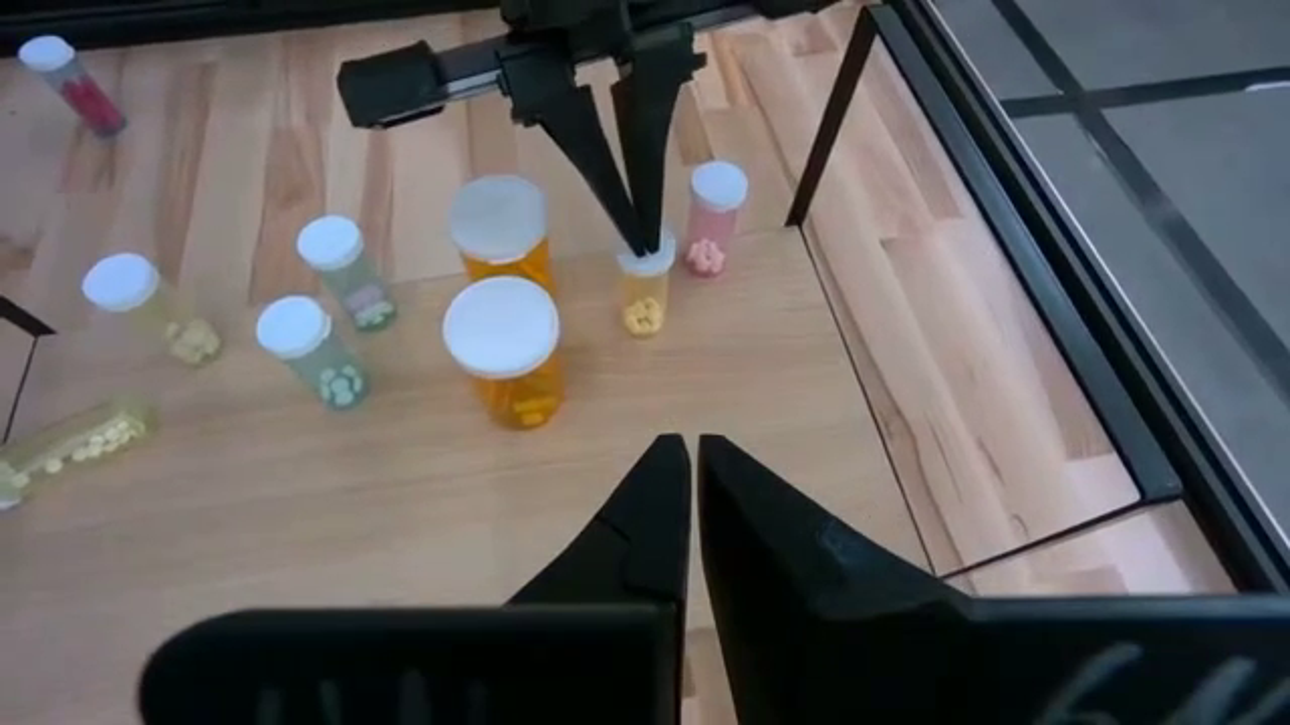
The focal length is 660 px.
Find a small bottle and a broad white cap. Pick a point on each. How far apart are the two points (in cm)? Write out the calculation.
Small bottle: pixel (329, 242), depth ≈ 28.3 cm
Broad white cap: pixel (117, 284), depth ≈ 27.1 cm
Difference across the image ≈ 8.6 cm
Depth difference = 28.3 - 27.1 = 1.2 cm
Total distance = sqrt(difference across the image^2 + depth difference^2) = sqrt(8.6^2 + 1.2^2) = 8.7 cm
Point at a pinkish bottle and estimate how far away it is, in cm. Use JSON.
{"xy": [718, 182], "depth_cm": 30.2}
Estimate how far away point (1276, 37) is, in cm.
179.3
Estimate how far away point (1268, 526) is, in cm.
31.6
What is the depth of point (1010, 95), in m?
1.68
